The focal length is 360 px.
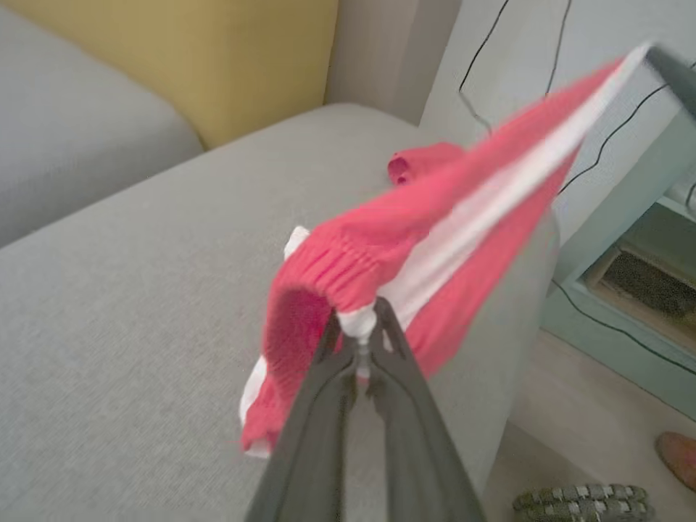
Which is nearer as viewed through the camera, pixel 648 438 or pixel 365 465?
pixel 365 465

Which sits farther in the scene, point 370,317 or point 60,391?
point 60,391

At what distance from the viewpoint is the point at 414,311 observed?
124 mm

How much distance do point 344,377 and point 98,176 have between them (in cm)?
62.0

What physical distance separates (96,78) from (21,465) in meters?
0.720

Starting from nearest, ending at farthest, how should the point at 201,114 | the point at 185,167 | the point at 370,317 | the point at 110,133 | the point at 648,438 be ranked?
the point at 370,317 < the point at 185,167 < the point at 110,133 < the point at 201,114 < the point at 648,438

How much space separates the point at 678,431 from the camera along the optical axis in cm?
84.1

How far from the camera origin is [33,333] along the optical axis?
11.70 inches

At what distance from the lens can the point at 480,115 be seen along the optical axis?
3.120ft

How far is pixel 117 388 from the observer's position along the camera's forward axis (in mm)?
278

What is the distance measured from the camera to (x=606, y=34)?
0.714 m

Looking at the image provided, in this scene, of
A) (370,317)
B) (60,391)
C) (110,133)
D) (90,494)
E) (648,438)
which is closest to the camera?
(370,317)

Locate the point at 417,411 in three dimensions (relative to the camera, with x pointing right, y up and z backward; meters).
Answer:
(0.013, -0.028, -0.067)

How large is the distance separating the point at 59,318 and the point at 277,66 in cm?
55.6

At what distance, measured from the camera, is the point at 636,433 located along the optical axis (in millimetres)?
815

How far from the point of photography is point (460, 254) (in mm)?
127

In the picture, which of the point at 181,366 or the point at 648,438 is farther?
the point at 648,438

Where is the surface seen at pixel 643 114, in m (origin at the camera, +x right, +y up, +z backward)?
(0.630, 0.314, -0.712)

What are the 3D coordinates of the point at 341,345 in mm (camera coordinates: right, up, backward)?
(-2, -20, -86)

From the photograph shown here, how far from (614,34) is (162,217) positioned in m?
0.945

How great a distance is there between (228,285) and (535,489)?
724mm

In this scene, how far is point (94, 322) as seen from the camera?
1.023 ft

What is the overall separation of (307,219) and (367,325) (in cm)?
37.6
